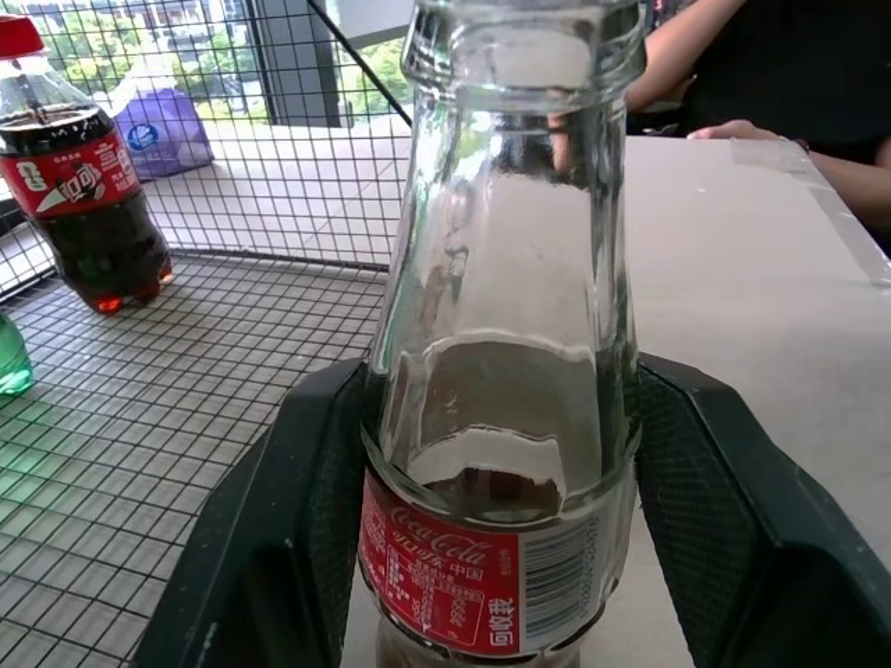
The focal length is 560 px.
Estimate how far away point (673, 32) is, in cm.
80.2
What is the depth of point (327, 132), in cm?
61.3
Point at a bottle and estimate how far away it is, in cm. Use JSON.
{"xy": [518, 521], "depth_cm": 8.3}
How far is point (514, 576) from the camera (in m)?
0.087
